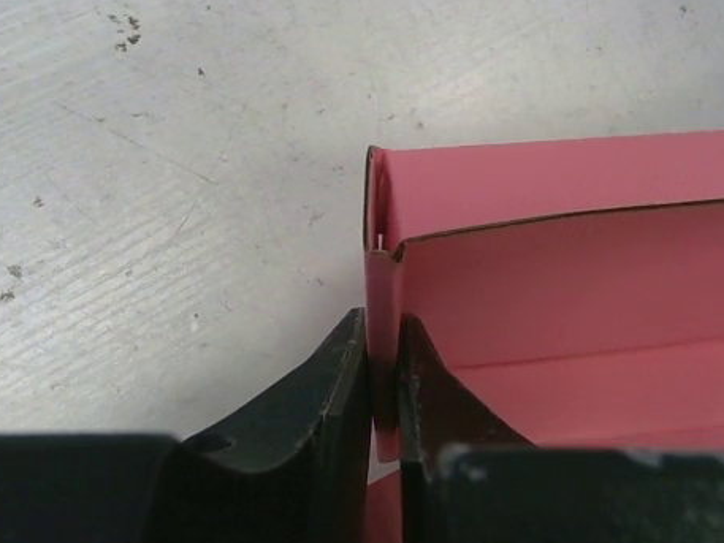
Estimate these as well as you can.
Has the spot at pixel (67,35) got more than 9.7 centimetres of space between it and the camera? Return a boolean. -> True
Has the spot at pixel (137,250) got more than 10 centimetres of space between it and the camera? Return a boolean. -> True
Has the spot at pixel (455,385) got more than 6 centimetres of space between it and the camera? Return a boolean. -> True
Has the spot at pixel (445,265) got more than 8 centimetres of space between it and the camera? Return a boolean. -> True
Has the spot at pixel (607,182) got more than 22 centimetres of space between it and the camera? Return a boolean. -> False
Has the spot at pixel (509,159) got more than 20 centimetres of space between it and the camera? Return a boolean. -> False
